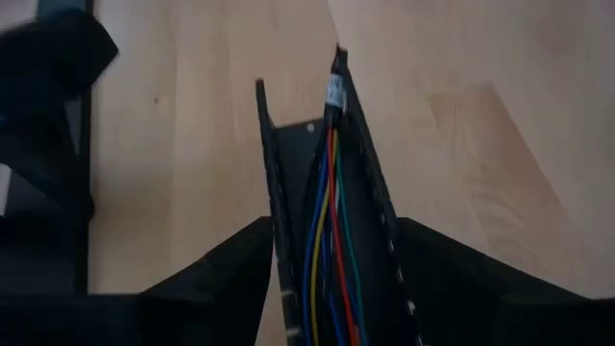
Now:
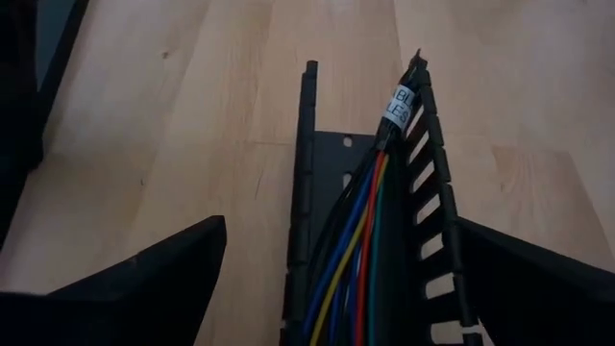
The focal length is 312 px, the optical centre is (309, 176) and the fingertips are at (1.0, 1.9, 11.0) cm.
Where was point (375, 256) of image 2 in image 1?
[345, 215]
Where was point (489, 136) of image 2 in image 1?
[424, 88]
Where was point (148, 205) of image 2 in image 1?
[177, 217]
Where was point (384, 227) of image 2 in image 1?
[349, 186]
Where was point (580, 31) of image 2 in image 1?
out of view
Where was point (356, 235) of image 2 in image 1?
[326, 202]
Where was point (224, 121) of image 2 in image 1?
[214, 138]
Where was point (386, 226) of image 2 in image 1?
[350, 184]
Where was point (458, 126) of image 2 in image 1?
[397, 88]
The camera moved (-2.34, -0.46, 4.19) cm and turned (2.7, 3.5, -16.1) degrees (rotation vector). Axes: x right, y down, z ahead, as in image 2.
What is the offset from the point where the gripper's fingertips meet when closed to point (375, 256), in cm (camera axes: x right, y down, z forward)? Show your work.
In image 1: (345, 215)
Lens distortion: small
Without the rotation = (345, 215) rotated by (-2.7, -3.5, 16.1) degrees = (312, 236)
Parallax in x = 312 − 375 = -63 px
Pixels from centre = 312 − 309 = 3 px
Depth = (focal length × move right − pixels from centre × move ahead) ÷ parallax = (312 × (-2.34) − 3 × 4.19) ÷ (-63) = (-730.08 − 12.57) ÷ (-63) = -742.65 ÷ (-63) = 11.8 cm
Right of the camera = (x − centre x) × depth ÷ focal length = (375 − 309) × 11.8 ÷ 312 = 2.5 cm
Down from the camera = (y − centre y) × depth ÷ focal length = (256 − 176) × 11.8 ÷ 312 = 3.0 cm
Offset = (right, down, depth) − fingertips = (2.5, 3.0, 11.8) − (1.0, 1.9, 11.0) = (1.5, 1.1, 0.8) cm
Between the fingers? maybe
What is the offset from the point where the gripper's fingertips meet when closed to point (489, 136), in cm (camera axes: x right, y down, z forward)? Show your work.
In image 1: (424, 88)
Lens distortion: small
Without the rotation = (424, 88) rotated by (-2.7, -3.5, 16.1) degrees = (419, 137)
Parallax in x = 419 − 489 = -70 px
Pixels from centre = 419 − 309 = 110 px
Depth = (focal length × move right − pixels from centre × move ahead) ÷ parallax = (312 × (-2.34) − 110 × 4.19) ÷ (-70) = (-730.08 − 460.9) ÷ (-70) = -1190.98 ÷ (-70) = 17.0 cm
Right of the camera = (x − centre x) × depth ÷ focal length = (489 − 309) × 17.0 ÷ 312 = 9.8 cm
Down from the camera = (y − centre y) × depth ÷ focal length = (136 − 176) × 17.0 ÷ 312 = -2.2 cm
Offset = (right, down, depth) − fingertips = (9.8, -2.2, 17.0) − (1.0, 1.9, 11.0) = (8.8, -4.1, 6.0) cm
Between the fingers? no
